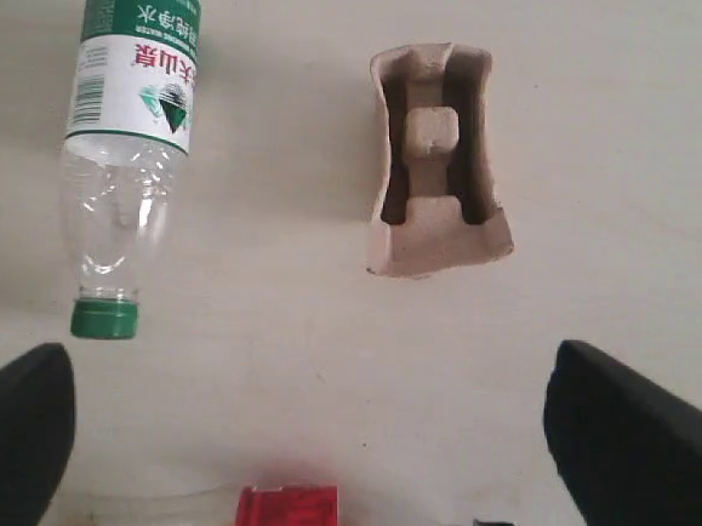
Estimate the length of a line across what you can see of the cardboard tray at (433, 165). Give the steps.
Actual size ≈ 11.7 cm
Edge pixels: (440, 44), (440, 269)
Apparent size = 269 - 44 = 225 px
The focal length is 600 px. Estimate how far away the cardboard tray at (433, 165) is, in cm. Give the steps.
Depth = focal length · actual size / apparent size = 600 · 11.7 / 225 = 31.2 cm
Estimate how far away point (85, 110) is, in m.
0.304
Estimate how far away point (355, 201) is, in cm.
34.7
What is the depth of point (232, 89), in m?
0.367
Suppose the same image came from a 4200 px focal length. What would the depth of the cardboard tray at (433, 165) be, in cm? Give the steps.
Depth = focal length · actual size / apparent size = 4200 · 11.7 / 225 = 218.4 cm
